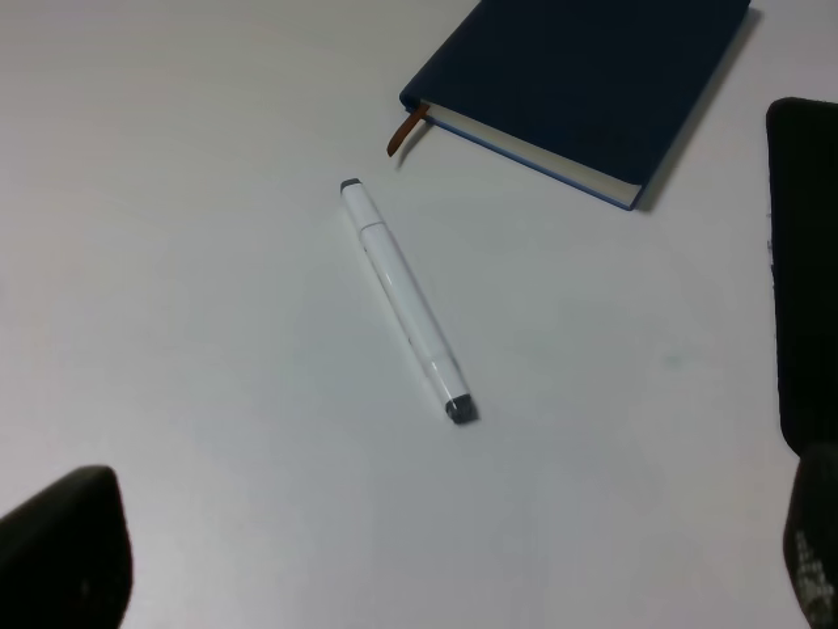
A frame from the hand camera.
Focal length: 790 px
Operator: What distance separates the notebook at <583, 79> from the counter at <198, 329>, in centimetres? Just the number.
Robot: 27
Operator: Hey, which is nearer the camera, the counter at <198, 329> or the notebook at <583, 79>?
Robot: counter
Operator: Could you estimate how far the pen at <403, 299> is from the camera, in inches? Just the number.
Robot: 16
